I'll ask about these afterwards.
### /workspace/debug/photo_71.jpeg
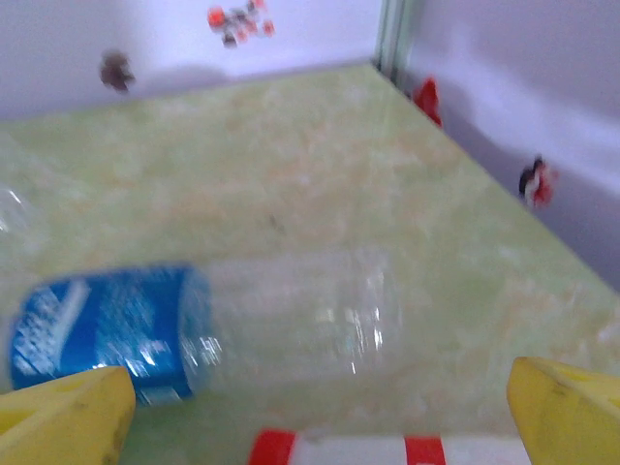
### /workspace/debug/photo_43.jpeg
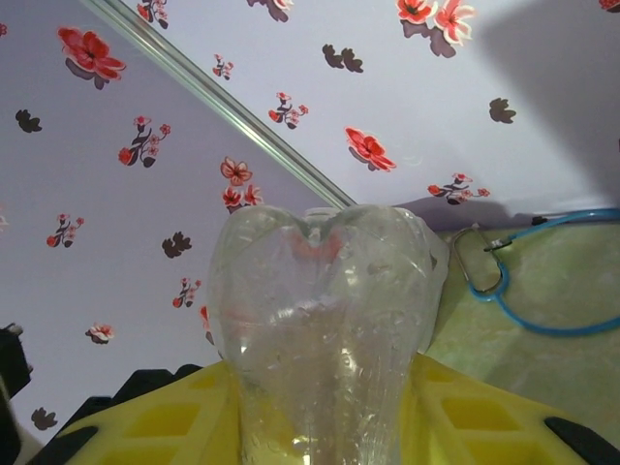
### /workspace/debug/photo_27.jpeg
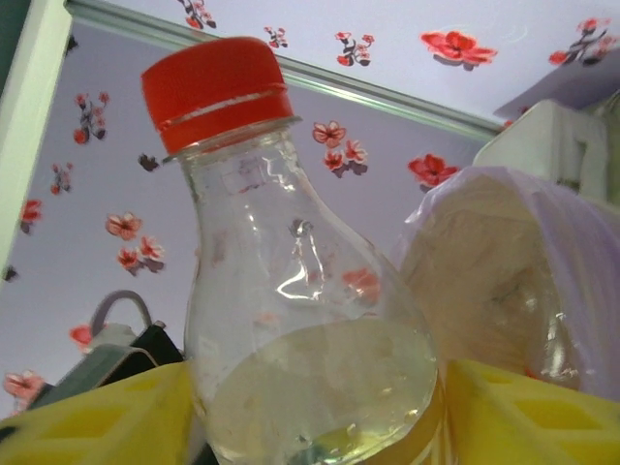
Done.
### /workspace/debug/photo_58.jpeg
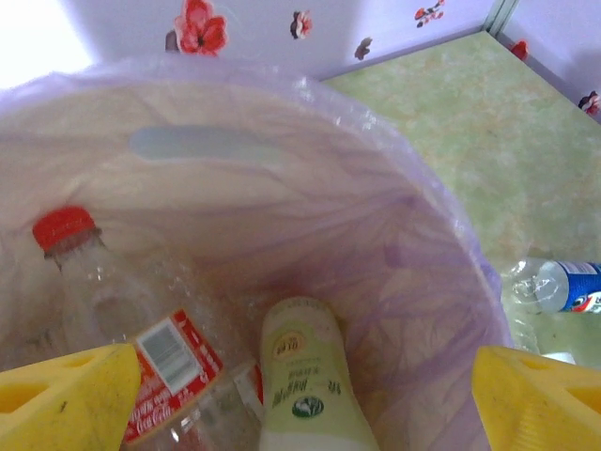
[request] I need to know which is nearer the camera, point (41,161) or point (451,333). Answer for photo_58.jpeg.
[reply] Point (451,333).
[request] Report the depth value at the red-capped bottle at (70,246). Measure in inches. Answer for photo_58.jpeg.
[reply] 7.9 inches.
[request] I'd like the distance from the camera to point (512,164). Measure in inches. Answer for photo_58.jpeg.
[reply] 22.0 inches.
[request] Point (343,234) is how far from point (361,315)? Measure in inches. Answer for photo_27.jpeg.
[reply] 0.8 inches.
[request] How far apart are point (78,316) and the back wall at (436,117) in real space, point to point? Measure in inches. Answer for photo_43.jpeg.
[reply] 27.2 inches.
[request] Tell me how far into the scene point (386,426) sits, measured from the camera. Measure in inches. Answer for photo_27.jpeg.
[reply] 3.2 inches.
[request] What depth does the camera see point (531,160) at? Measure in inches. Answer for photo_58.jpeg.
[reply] 22.3 inches.
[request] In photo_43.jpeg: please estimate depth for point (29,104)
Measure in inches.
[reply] 25.4 inches.
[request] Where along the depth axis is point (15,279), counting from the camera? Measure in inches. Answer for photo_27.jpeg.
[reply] 28.6 inches.
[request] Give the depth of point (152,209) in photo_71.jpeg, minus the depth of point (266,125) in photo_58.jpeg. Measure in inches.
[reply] 3.9 inches.
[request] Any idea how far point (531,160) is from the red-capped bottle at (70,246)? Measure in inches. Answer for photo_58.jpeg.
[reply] 24.2 inches.
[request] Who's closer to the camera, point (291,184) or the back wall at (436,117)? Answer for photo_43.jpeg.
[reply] The back wall at (436,117).
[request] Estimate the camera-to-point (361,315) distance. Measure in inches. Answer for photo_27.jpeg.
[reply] 3.3 inches.
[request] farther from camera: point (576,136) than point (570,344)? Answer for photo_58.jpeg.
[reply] Yes.
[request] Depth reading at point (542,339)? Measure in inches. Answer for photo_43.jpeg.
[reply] 19.4 inches.
